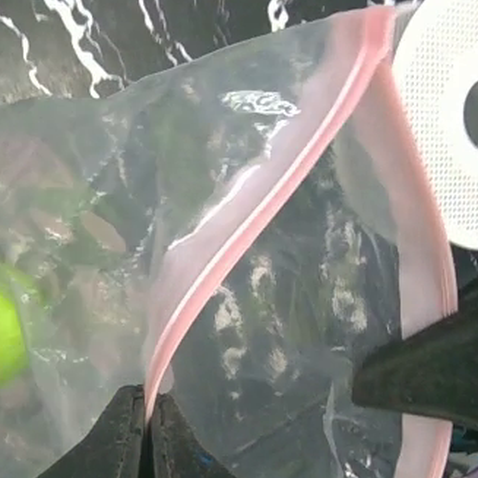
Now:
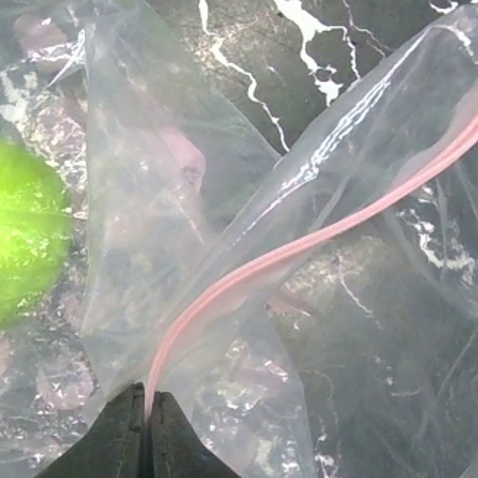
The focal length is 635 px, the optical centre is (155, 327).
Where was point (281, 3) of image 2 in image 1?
[79, 53]
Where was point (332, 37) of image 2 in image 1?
[112, 83]
